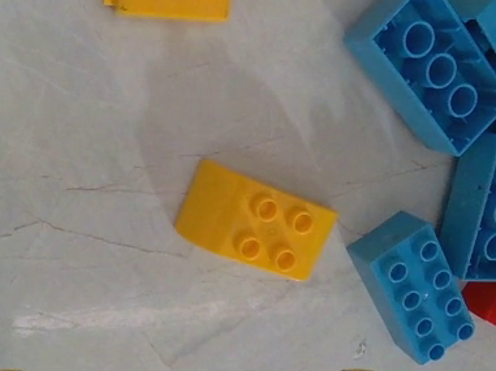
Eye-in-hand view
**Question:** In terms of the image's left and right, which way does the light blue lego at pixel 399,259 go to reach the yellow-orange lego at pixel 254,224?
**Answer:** left

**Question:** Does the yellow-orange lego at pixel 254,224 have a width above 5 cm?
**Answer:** no

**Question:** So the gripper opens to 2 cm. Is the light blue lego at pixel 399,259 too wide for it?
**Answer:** yes

